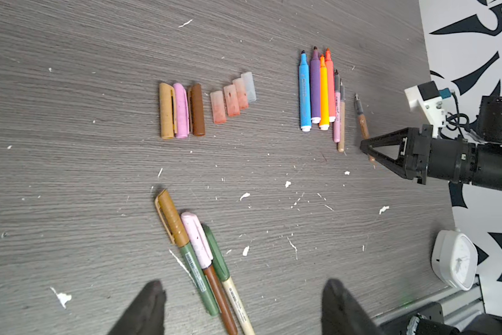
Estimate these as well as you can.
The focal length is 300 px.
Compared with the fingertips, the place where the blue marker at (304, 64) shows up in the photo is higher.
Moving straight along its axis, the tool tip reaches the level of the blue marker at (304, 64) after 15.9 in.
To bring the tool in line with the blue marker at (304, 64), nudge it right.
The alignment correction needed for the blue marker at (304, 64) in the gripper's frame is 4.1 in right and 1.9 in down.
